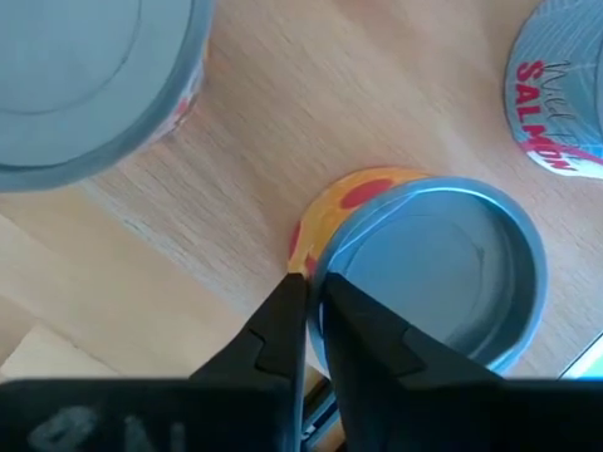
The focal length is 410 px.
How do I reposition the tool tip sideways and up or down so it's aimed at the white-and-red labelled can at (588, 82) in millimetres?
69 mm right, 54 mm up
How far ahead of your fingertips is the white-and-red labelled can at (588, 82), counting only the way the gripper faces in millimetres?
11 mm
